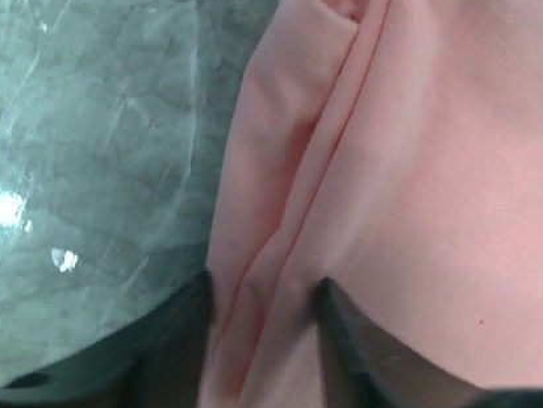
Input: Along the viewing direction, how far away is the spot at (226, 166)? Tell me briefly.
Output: The spot at (226, 166) has a depth from the camera of 135 millimetres.
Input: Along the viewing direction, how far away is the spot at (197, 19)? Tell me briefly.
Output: The spot at (197, 19) has a depth from the camera of 128 millimetres.
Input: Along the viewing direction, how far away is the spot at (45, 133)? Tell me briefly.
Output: The spot at (45, 133) has a depth from the camera of 127 millimetres.
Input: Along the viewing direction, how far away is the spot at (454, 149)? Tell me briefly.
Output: The spot at (454, 149) has a depth from the camera of 138 millimetres.
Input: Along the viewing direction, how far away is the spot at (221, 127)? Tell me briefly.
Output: The spot at (221, 127) has a depth from the camera of 138 millimetres.
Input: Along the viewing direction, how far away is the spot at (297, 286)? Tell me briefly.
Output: The spot at (297, 286) has a depth from the camera of 136 millimetres.
